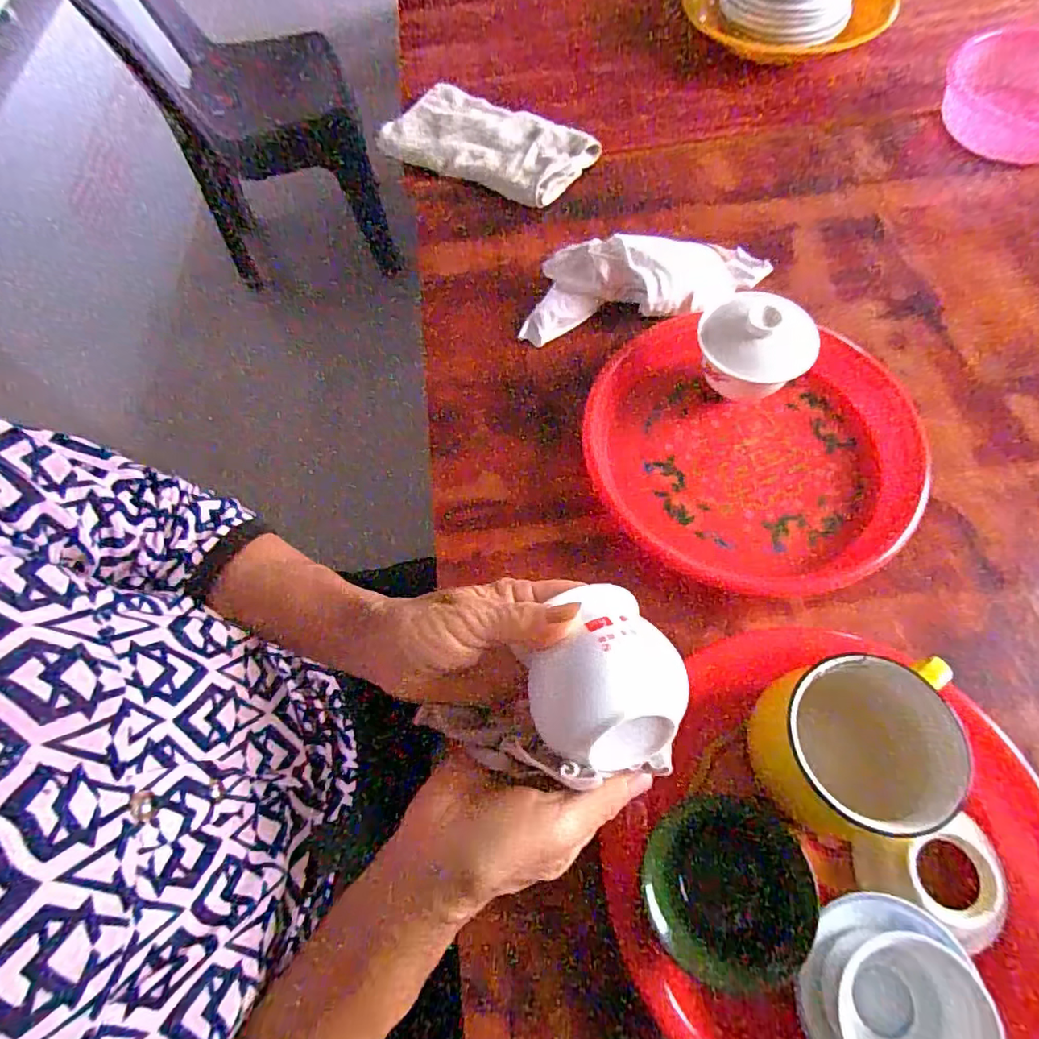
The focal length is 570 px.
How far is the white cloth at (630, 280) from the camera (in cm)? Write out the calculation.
Edges: (521, 326), (772, 270)
Actual span ≈ 23.5 cm
Span in the image = √((772 − 521)² + (326 − 270)²) = 257 px
Depth = focal length × actual span ÷ span in the image = 570 × 23.5 ÷ 257 = 52.1 cm
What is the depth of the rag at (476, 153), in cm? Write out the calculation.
Edges: (399, 115), (579, 176)
Actual span ≈ 21.6 cm
Span in the image = √((579 − 399)² + (176 − 115)²) = 190 px
Depth = focal length × actual span ÷ span in the image = 570 × 21.6 ÷ 190 = 64.8 cm
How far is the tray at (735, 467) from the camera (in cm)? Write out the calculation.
Edges: (583, 456), (930, 456)
Actual span ≈ 27.7 cm
Span in the image = 930 − 583 = 347 px
Depth = focal length × actual span ÷ span in the image = 570 × 27.7 ÷ 347 = 45.5 cm
